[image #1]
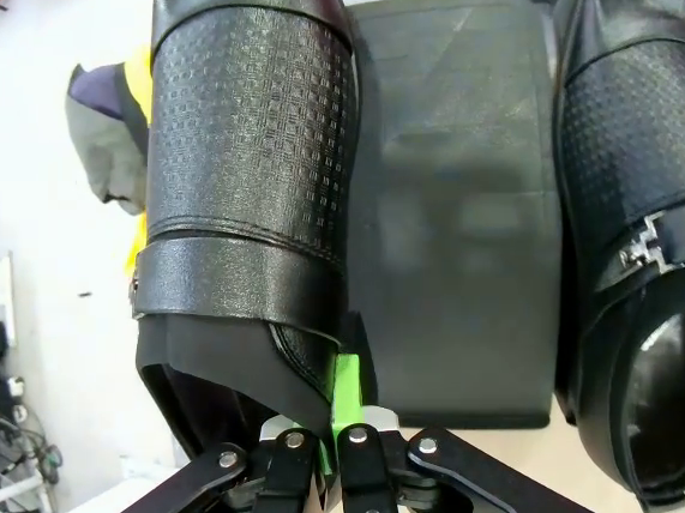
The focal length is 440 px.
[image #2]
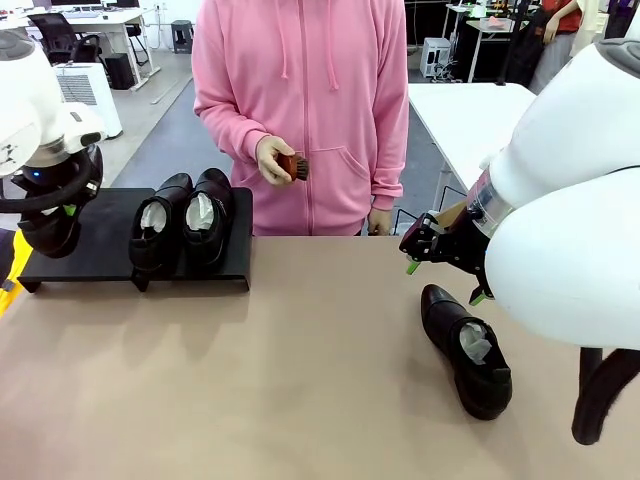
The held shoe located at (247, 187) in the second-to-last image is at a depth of 10.7 cm.
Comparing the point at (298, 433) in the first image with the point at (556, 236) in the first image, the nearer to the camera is the point at (298, 433) in the first image.
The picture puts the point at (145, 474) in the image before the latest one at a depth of 156.0 cm.
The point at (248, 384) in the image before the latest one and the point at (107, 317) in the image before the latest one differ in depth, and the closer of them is the point at (248, 384) in the image before the latest one.
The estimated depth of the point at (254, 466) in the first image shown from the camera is 9.7 cm.
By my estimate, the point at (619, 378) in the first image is 14.9 cm from the camera.
